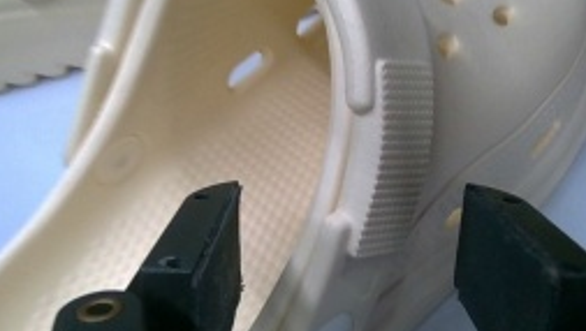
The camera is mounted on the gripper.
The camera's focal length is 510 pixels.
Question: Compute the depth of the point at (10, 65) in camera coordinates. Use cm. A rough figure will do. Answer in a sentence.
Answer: It's 24 centimeters away.

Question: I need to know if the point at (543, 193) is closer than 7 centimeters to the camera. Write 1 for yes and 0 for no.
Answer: 0

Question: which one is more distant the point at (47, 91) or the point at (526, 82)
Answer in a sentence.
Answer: The farther one is the point at (47, 91).

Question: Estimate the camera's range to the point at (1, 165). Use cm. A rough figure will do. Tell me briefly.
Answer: Maybe 23 centimeters.

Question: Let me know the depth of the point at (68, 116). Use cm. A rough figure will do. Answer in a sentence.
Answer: It's 23 centimeters away.

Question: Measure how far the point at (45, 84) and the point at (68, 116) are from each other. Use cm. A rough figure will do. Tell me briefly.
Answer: Approximately 3 centimeters.

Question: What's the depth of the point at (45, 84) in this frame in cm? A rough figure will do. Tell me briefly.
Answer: Close to 25 centimeters.

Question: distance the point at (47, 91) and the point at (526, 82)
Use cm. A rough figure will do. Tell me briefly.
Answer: Straight line: 22 centimeters.

